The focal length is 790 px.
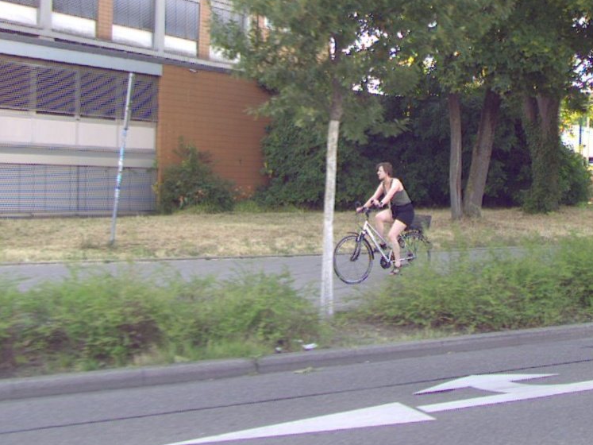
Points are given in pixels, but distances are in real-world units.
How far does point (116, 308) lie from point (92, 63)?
18.5 metres

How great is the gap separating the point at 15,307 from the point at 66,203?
668 inches

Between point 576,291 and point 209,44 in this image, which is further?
point 576,291

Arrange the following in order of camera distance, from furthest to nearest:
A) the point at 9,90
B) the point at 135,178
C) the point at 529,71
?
the point at 135,178
the point at 9,90
the point at 529,71

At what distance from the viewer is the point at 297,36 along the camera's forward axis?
6.97 metres

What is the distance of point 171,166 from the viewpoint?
25.2 meters

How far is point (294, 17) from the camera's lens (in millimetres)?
6845

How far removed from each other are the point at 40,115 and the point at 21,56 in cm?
167

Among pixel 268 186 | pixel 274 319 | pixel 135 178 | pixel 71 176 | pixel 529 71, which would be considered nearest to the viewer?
pixel 274 319

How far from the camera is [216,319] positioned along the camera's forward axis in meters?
7.36

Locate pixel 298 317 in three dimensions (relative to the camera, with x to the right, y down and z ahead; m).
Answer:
(0.03, 0.90, 7.81)

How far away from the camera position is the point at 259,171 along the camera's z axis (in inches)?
1130

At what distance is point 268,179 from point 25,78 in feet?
32.4

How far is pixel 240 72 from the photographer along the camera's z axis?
865cm

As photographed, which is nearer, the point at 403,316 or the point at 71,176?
the point at 403,316

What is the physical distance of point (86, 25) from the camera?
3800cm

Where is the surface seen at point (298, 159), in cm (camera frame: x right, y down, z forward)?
(8, -214, 2776)

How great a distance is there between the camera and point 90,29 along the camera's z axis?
125 feet

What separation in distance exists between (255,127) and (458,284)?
20882 millimetres

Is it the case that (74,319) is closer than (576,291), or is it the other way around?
(74,319)

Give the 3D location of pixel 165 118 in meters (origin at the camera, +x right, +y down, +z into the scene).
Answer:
(-4.23, -3.23, 25.46)

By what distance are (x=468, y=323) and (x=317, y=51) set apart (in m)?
3.23

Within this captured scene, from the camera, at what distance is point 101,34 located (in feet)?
126
